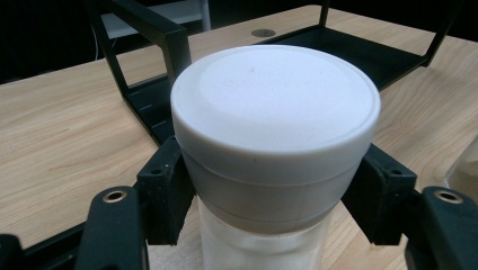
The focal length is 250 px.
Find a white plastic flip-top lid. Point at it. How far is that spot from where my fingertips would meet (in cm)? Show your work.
Where the fingertips would meet: at (259, 151), depth ≈ 11.4 cm
White plastic flip-top lid: at (276, 104), depth ≈ 5.3 cm
Forward = object depth − fingertip depth = 5.3 − 11.4 = -6.1 cm
Right of the fingertips ≈ -0.1 cm
Down from the fingertips ≈ -1.4 cm
Total distance = √(forward² + right² + down²) = √((-6.1)² + (-0.1)² + (-1.4)²) = 6.3 cm
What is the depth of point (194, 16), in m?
1.872
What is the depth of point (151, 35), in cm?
11.4
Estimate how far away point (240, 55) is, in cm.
6.9
